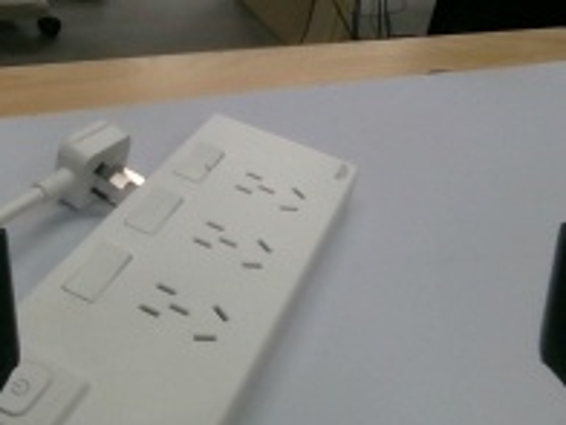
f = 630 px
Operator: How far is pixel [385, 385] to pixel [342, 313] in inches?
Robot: Around 1.5 inches
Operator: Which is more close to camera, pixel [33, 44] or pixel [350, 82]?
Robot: Pixel [350, 82]
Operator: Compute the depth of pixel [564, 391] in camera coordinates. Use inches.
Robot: Around 10.8 inches
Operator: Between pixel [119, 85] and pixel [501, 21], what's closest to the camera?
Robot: Pixel [119, 85]
